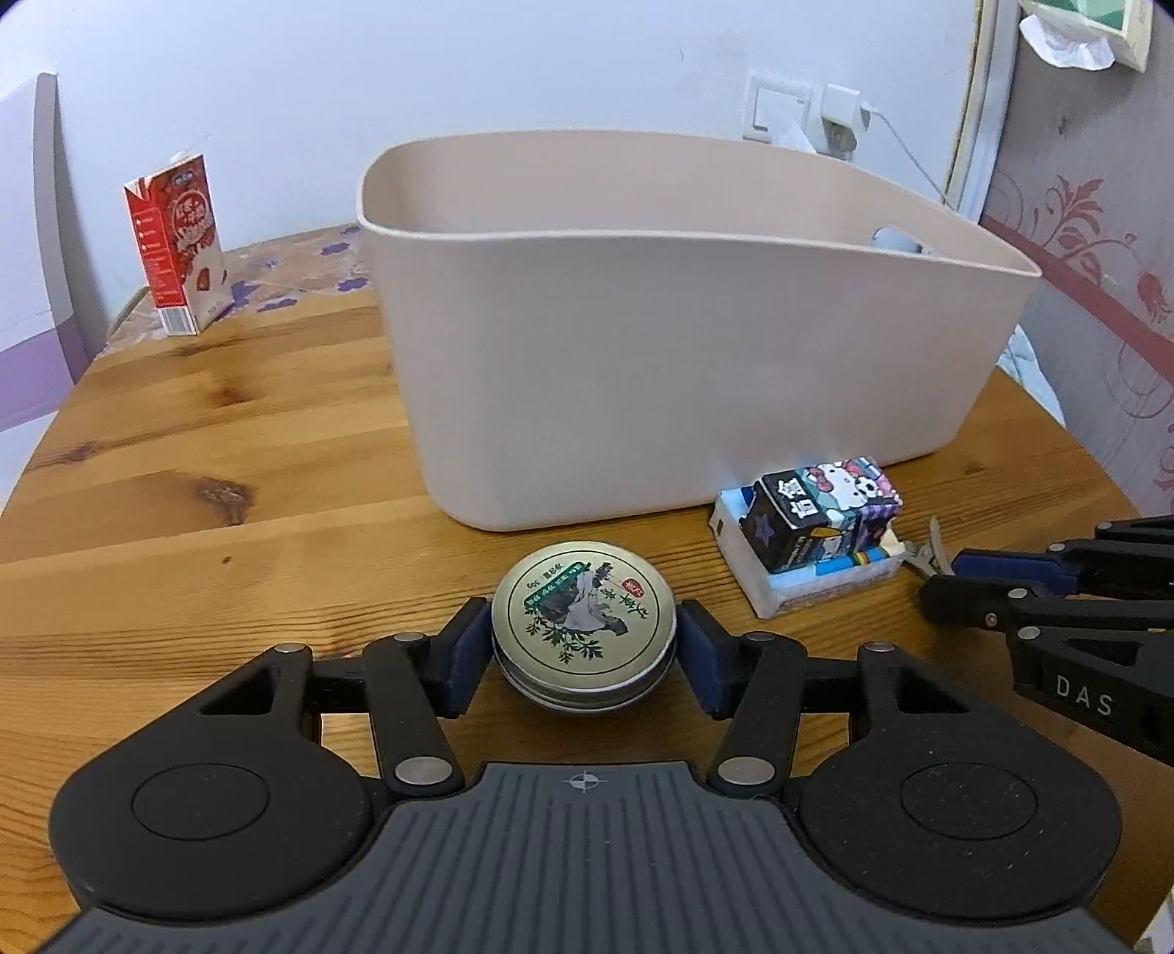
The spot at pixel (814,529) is 4.3 cm above the tabletop.
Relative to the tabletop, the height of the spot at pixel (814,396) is 6.2 cm.
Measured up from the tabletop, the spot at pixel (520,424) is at 6.1 cm.
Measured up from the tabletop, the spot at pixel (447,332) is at 9.2 cm.
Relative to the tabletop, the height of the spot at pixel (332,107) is 12.9 cm.
